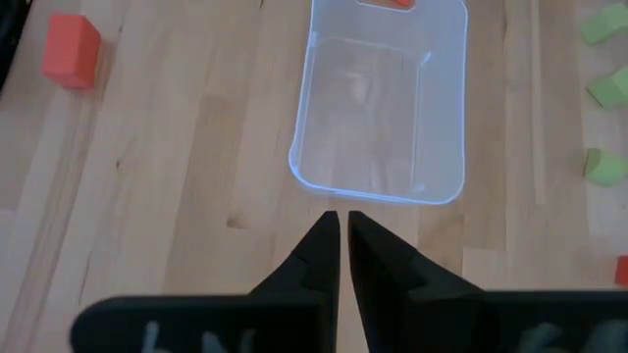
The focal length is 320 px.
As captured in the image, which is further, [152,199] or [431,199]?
[431,199]

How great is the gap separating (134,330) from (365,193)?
0.295 m

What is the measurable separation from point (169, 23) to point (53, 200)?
8.36 inches

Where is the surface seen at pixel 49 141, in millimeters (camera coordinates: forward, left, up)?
(305, 254, 35)

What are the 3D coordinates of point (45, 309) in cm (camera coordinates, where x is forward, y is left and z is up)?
(27.7, 23.5, -11.6)

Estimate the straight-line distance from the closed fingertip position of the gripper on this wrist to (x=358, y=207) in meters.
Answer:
0.217

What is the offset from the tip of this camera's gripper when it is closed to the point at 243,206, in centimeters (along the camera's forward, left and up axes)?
(20.1, 7.7, -0.9)

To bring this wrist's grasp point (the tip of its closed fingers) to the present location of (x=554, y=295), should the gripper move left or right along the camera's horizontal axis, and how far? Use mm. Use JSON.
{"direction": "right", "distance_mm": 18}

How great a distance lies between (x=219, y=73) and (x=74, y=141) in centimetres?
15.6

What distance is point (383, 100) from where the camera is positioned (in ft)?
1.141

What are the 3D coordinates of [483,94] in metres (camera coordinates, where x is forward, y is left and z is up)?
(0.362, -0.195, 0.095)

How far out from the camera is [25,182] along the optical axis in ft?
0.968

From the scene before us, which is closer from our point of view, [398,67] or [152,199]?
[152,199]

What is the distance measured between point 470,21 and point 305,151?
25.9cm

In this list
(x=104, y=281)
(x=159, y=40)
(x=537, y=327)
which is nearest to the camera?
(x=537, y=327)

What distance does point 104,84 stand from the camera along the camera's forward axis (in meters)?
0.321

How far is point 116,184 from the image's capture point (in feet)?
0.993

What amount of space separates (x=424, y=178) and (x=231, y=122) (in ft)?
0.683

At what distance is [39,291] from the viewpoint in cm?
28.0

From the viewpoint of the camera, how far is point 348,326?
0.299m

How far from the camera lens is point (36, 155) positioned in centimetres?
30.1

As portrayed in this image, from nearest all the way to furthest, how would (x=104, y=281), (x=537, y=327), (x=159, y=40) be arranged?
(x=537, y=327) < (x=104, y=281) < (x=159, y=40)

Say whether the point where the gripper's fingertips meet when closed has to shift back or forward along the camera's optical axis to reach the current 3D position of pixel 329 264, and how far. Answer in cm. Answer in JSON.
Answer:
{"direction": "back", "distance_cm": 4.0}

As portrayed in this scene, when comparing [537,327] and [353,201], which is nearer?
[537,327]

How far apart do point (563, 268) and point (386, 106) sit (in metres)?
0.253

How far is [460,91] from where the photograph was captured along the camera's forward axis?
27.8 cm

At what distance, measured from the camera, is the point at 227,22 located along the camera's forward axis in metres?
0.347
